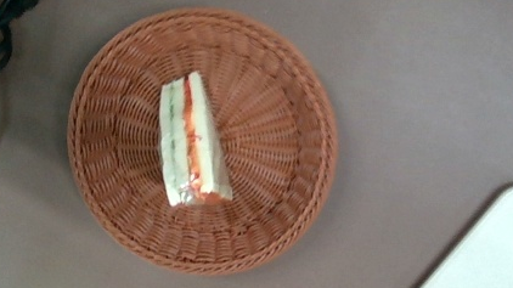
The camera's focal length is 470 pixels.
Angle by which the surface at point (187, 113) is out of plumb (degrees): 46
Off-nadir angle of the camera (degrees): 11
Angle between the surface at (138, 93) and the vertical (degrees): 85
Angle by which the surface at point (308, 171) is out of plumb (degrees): 28
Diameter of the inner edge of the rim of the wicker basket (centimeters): 27.5
